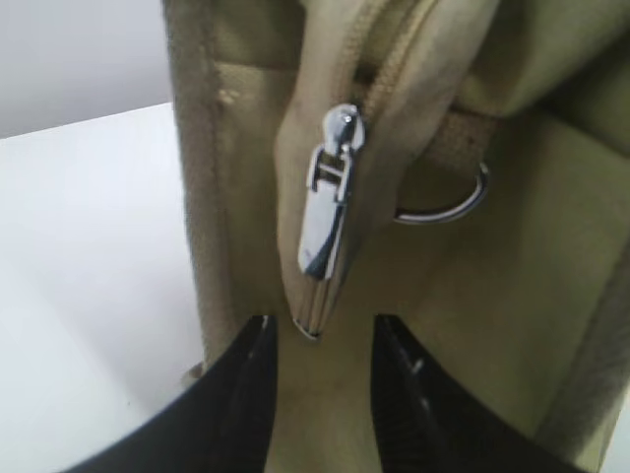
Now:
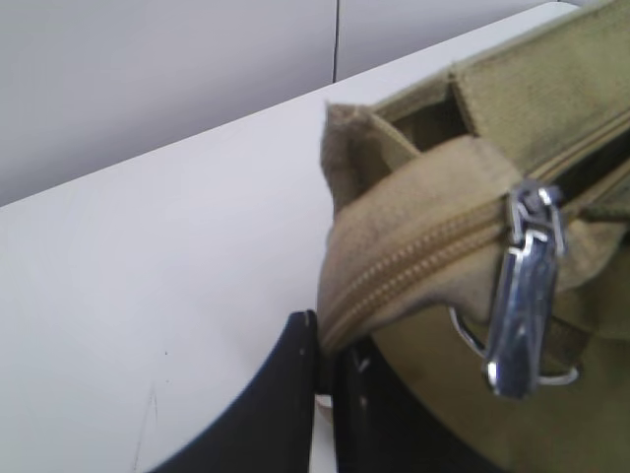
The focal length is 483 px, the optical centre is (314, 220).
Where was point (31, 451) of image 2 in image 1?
out of view
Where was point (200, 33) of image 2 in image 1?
[79, 18]
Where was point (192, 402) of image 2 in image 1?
[17, 402]
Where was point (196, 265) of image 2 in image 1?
[48, 248]
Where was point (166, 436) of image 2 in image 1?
out of view
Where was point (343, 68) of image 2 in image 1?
hidden
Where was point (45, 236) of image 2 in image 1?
out of view
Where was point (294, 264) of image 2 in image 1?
[177, 246]
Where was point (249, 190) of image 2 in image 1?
[128, 175]
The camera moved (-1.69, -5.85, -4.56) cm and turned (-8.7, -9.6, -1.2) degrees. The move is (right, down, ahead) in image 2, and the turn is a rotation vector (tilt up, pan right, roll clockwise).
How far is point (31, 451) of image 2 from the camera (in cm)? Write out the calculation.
Same point in image 1: out of view, so can't triangulate
Estimated depth ≈ 23.7 cm
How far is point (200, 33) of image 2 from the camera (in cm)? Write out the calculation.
Same point in image 1: (79, 18)
Lens distortion: small
Without the rotation = (79, 18) rotated by (8.7, 9.6, 1.2) degrees = (164, -62)
Disparity in y = -62 − 33 = -95 px
Pixels from centre = -62 − 220 = -282 px
Depth = (focal length × move down − pixels from centre × move ahead) / disparity = (483 × (-5.85) − (-282) × (-4.56)) / (-95) = (-2825.55 − 1285.92) / (-95) = -4111.47 / (-95) = 43.3 cm
